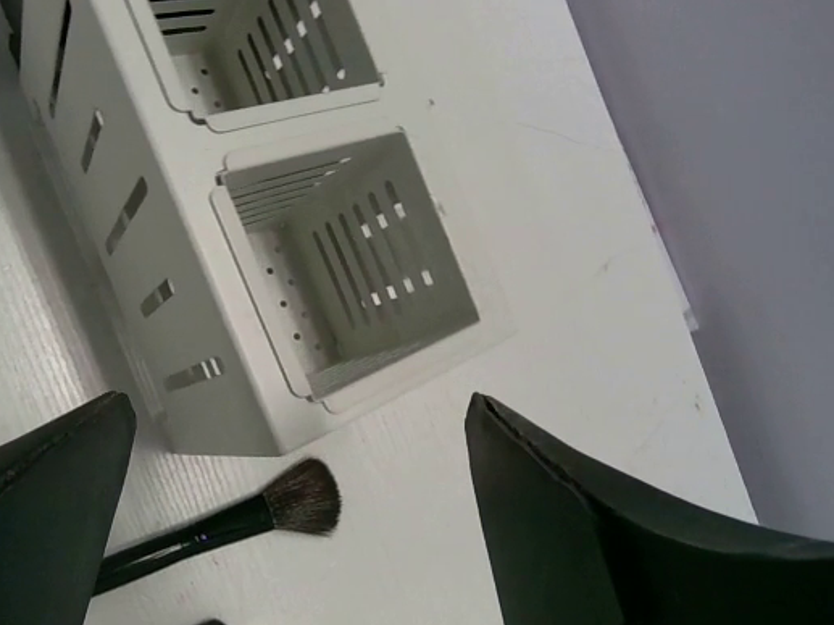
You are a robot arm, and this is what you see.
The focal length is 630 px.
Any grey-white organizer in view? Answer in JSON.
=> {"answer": true}
